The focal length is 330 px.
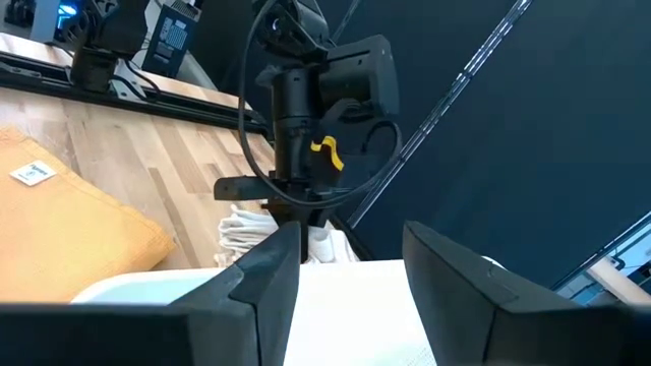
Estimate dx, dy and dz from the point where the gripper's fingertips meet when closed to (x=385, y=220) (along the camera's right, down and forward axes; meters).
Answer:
(0.310, 0.170, 1.626)

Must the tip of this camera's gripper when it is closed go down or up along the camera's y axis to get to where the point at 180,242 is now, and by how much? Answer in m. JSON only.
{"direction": "down", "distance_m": 0.057}

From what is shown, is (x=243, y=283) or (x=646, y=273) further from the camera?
(x=646, y=273)

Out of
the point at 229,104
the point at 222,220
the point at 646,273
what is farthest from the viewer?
the point at 646,273

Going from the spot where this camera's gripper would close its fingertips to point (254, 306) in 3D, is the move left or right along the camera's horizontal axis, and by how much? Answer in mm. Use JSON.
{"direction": "left", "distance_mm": 23}

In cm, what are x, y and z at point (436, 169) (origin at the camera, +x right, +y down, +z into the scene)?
(53.9, -7.2, 157.1)

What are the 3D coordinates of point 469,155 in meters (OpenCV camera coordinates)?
(0.657, -0.132, 1.482)

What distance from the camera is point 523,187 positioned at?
1341mm

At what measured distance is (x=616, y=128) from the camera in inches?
46.30

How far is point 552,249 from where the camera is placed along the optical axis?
1.26 metres

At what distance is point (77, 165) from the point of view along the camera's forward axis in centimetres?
43.1

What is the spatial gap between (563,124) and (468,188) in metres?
0.43

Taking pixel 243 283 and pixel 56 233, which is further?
pixel 56 233

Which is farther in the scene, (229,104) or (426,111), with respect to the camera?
(426,111)

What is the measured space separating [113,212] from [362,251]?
0.42 meters

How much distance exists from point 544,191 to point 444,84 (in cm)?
65.1

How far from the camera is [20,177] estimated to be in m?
0.35

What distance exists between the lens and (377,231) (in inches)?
69.25

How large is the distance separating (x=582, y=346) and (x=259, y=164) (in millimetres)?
692

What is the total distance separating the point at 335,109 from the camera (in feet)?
1.11

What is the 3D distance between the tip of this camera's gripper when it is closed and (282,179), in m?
0.24

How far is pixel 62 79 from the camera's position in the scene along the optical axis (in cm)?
55.1

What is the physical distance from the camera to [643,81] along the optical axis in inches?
45.05

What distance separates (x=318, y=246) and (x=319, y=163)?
0.333 ft

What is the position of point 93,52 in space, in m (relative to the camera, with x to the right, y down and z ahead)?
(-0.373, -0.213, 0.526)

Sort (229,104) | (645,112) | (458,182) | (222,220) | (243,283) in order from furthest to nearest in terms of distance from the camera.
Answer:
1. (458,182)
2. (645,112)
3. (229,104)
4. (222,220)
5. (243,283)

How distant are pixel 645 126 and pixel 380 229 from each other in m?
1.11
